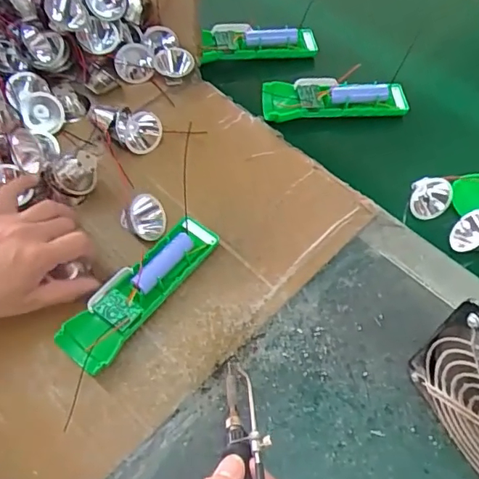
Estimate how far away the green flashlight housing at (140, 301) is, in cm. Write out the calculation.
Opposite edges: (71, 359), (205, 226)
Actual span ≈ 16.0 cm
Apparent span = √((205 − 71)² + (359 − 226)²) = 189 px
Focal length ≈ 510 px
Depth = focal length × actual span ÷ apparent span = 510 × 16.0 ÷ 189 = 43.2 cm
